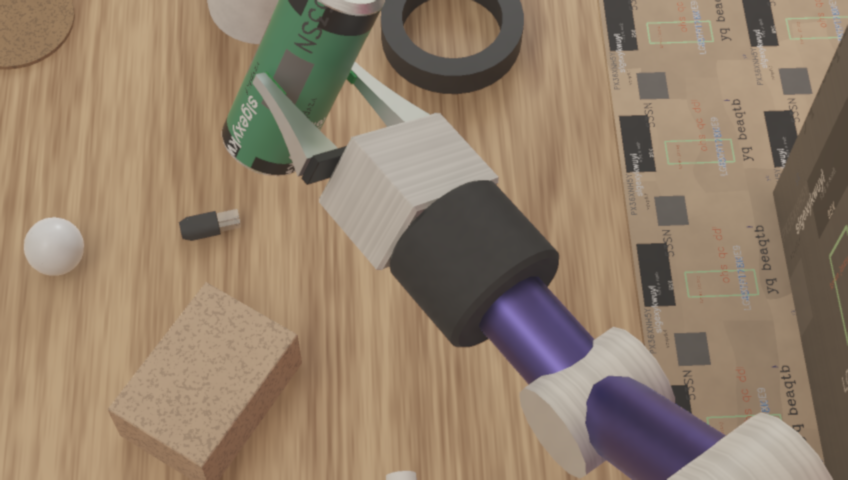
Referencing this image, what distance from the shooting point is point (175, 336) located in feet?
3.001

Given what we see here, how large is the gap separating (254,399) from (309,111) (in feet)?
0.664

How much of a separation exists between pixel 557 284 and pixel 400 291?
4.30 inches

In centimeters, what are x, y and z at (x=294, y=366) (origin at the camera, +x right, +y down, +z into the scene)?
(-8.6, 8.4, 94.5)

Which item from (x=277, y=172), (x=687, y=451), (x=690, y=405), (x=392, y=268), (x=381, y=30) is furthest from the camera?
(x=690, y=405)

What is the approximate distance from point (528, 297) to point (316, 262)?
294 millimetres

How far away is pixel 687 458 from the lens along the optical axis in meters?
0.622

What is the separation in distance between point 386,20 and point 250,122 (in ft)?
0.909

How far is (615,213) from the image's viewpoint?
1017 millimetres

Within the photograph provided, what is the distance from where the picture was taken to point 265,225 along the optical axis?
3.310ft

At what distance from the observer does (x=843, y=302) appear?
5.099ft

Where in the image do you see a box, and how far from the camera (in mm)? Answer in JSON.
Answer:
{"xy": [207, 385], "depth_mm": 899}

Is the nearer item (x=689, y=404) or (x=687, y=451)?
(x=687, y=451)

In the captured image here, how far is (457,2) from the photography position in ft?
3.630

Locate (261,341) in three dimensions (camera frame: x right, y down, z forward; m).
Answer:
(-0.104, 0.065, 0.914)

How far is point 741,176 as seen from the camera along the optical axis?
1827 mm

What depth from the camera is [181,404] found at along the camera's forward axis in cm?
89.2

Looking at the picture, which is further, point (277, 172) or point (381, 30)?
point (381, 30)
